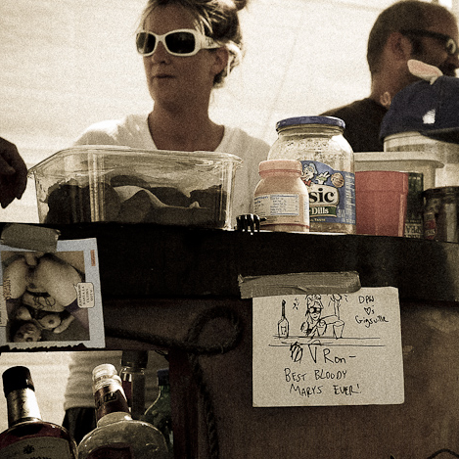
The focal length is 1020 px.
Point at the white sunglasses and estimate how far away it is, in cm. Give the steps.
Position in the image: (174, 42)
Endpoints: (135, 42), (220, 44)
Size in the image = √((220 − 135)² + (44 − 42)²) = 85 px
Real size ≈ 16.0 cm
Distance from the camera = focal length × real size ÷ size in the image = 1020 × 16.0 ÷ 85 = 192.0 cm
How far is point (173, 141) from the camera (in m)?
1.958
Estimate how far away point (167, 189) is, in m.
0.912
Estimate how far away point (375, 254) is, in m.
0.915
